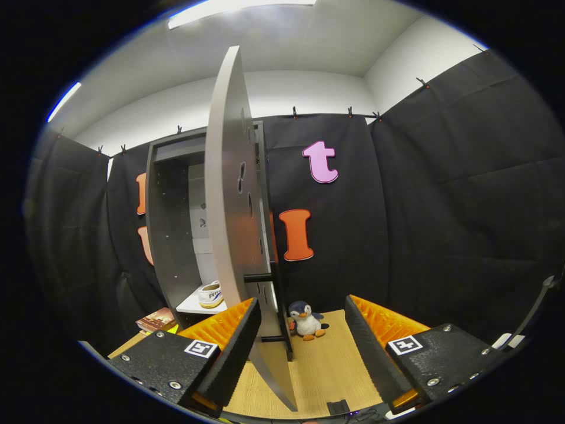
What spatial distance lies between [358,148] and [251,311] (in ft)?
3.775

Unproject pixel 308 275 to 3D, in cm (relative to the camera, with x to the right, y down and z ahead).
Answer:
(13.2, 38.9, 97.6)

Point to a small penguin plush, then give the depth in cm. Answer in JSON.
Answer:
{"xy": [305, 320], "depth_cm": 65.7}

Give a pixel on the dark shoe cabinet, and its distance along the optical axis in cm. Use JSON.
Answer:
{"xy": [172, 235], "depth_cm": 60.1}

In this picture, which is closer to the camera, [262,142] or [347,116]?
[262,142]

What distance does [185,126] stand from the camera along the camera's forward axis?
1241 mm

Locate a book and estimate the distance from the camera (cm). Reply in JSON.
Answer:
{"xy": [157, 320], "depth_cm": 63.2}

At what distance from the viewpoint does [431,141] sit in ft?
2.194

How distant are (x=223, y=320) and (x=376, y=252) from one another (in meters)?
1.044

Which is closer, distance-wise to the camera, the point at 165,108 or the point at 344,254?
the point at 344,254

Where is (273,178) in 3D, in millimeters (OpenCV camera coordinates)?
(-51, -206, 1027)

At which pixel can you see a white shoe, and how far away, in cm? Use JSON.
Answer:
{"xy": [209, 294], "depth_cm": 52.5}

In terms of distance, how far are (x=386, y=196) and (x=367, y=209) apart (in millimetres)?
154

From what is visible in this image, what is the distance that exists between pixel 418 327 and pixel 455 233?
846mm

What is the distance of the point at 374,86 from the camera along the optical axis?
1345 mm

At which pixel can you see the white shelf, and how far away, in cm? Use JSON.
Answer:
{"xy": [189, 306], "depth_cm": 50.9}

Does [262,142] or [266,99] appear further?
[266,99]

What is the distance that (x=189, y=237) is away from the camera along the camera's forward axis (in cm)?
74.6

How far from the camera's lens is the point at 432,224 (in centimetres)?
71.3

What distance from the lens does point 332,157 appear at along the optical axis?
1.031m

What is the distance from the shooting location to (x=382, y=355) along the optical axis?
0.181 ft

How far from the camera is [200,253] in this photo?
764 millimetres
